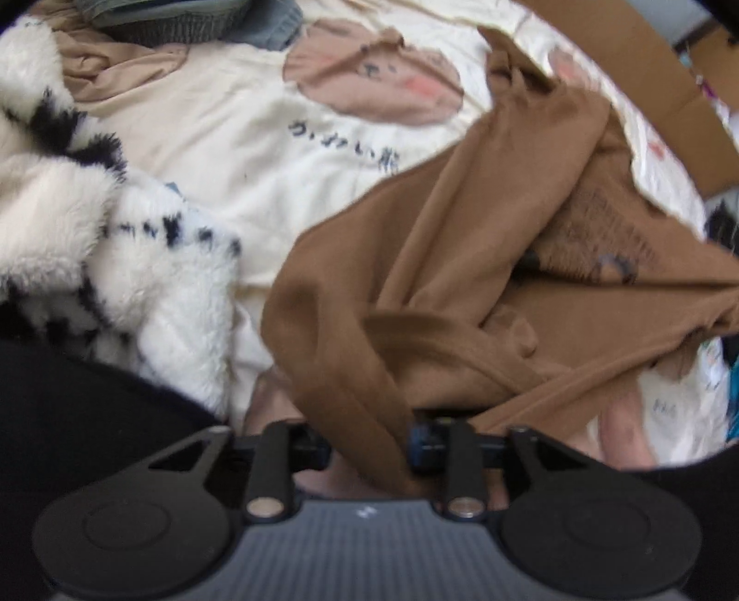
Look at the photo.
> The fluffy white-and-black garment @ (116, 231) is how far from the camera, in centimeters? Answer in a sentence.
Seen from the camera, the fluffy white-and-black garment @ (116, 231) lies at a depth of 13.1 cm.
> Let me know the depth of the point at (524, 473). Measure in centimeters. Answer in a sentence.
The camera sees the point at (524, 473) at a depth of 6.9 cm.
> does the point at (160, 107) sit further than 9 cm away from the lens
yes
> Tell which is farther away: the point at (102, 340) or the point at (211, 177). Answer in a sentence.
Seen from the camera, of the point at (102, 340) and the point at (211, 177) the further one is the point at (211, 177).
